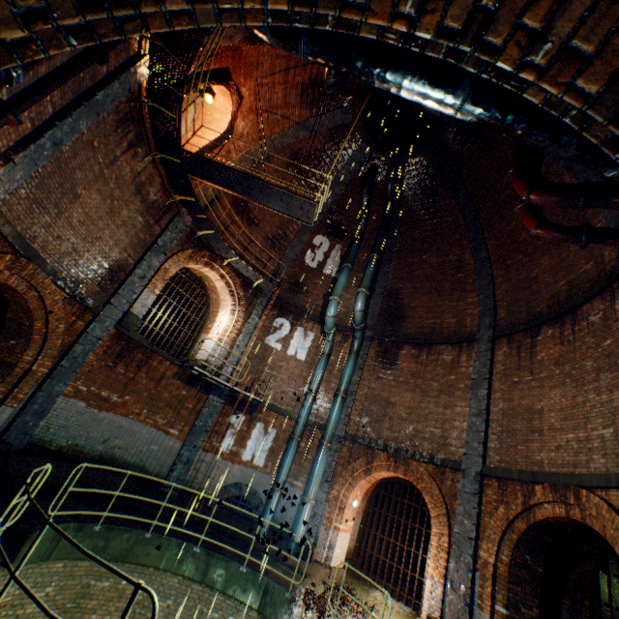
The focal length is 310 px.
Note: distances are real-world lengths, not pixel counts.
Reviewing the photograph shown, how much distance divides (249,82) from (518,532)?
16869 millimetres

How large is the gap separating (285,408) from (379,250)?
885 centimetres

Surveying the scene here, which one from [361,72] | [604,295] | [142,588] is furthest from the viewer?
[604,295]

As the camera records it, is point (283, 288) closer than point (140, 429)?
No

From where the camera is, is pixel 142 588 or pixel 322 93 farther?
pixel 322 93

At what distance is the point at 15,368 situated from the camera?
327 inches

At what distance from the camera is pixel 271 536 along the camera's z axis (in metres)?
11.7

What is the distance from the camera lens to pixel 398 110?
1388 cm

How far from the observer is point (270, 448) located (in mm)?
13414

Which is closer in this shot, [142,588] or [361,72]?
[142,588]

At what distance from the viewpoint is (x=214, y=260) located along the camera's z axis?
14.1 metres

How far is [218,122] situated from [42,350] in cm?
1016

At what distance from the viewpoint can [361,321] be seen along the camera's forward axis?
14344 mm

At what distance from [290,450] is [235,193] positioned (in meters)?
10.2

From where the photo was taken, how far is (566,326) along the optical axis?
373 inches

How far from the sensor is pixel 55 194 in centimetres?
750

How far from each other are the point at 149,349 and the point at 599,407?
1388cm

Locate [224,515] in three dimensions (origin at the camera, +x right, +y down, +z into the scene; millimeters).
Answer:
(-3245, 7918, 11867)

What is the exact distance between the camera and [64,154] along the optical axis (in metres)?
7.13

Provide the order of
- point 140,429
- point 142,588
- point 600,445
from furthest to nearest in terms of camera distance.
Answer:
1. point 140,429
2. point 600,445
3. point 142,588

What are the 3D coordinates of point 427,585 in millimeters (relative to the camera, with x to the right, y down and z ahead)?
(3566, 8378, 9391)

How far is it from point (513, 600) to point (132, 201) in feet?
51.2

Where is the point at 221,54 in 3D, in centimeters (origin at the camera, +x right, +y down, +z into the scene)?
(-288, -831, 1009)
